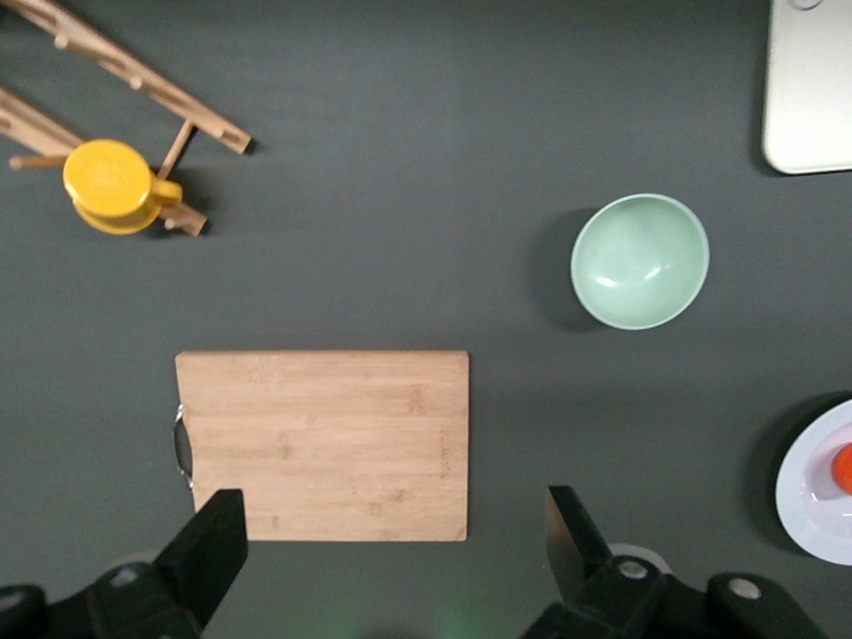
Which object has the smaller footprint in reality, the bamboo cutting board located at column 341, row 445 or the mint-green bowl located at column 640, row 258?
The mint-green bowl.
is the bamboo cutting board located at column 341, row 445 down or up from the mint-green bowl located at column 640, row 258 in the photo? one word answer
Down.
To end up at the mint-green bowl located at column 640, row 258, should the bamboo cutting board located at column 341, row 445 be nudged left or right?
Right.
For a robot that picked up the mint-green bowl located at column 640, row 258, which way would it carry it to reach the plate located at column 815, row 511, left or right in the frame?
Right.
